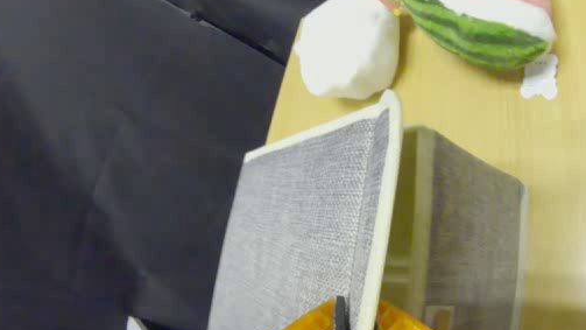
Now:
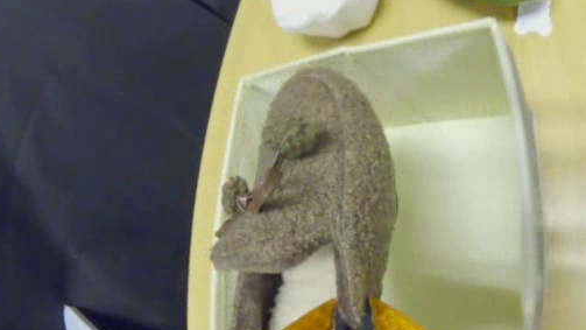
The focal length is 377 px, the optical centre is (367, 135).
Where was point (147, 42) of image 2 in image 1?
[213, 86]
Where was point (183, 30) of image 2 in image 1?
[245, 76]
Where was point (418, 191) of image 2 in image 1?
hidden
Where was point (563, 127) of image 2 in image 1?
[554, 200]
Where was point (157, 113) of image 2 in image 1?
[226, 151]
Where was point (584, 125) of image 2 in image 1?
[576, 198]
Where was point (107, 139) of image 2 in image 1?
[177, 173]
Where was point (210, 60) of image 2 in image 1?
[276, 100]
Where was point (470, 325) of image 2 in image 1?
out of view
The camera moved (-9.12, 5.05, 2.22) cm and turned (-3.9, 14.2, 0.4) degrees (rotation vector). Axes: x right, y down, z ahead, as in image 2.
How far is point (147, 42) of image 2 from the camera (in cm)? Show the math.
Same point in image 1: (213, 86)
Lens distortion: too large to triangulate
Estimated depth ≈ 75.4 cm
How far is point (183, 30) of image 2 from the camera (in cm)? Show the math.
Same point in image 1: (245, 76)
Lens distortion: too large to triangulate
Estimated depth ≈ 82.6 cm
